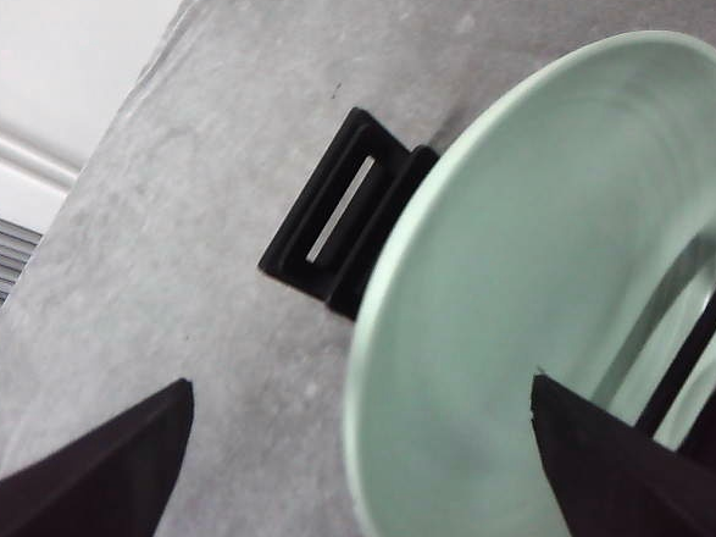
Which one is closer up, the green plate at column 534, row 289 or pixel column 321, row 243?
green plate at column 534, row 289
What distance is pixel column 225, row 232 from the camera at? Report lengths in centimeters. Just the number.
49.5
What distance is pixel column 276, row 59 from the camera at? Report lengths in centimeters. Just the number.
53.5
